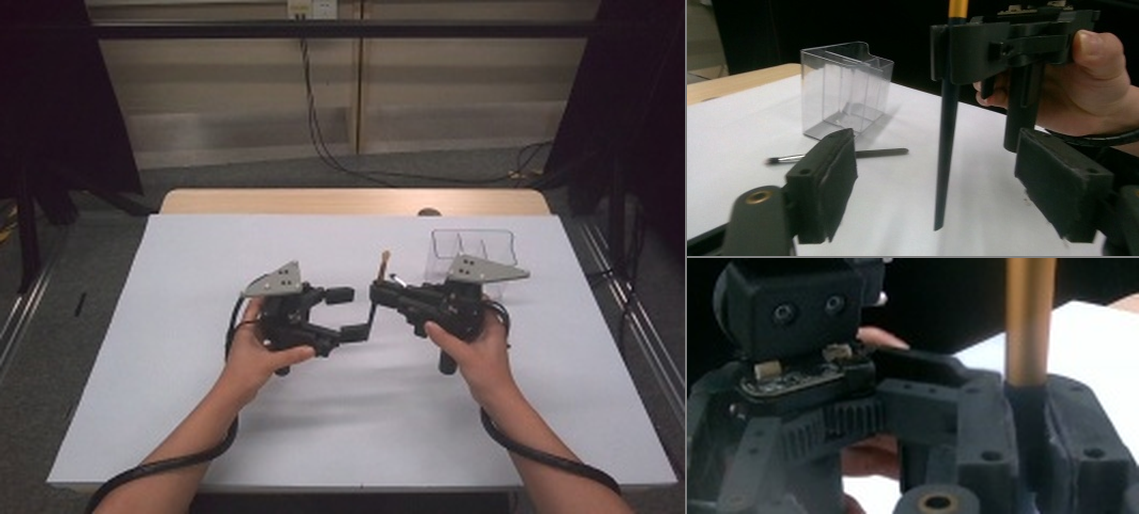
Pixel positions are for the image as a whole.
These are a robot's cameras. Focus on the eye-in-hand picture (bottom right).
(1) which is deeper point (693, 360) or point (833, 488)
Solution: point (693, 360)
(2) Looking at this photo, what's the depth of the makeup brush at (1033, 269) in millimetres? Just the number.
Solution: 84
(3) In terms of distance to the camera, which is greater: point (1123, 421) or point (1113, 452)?
Solution: point (1123, 421)
(4) So how far is the makeup brush at (1033, 269) from point (1113, 452) in millimetres? Just the number.
Solution: 32
(5) Which of point (944, 300) and point (1009, 464) is at the greater distance from the camera?
Solution: point (944, 300)
(6) Where along the depth axis is point (1132, 418), counting from the camera in millimetres? Just the number.
Solution: 352
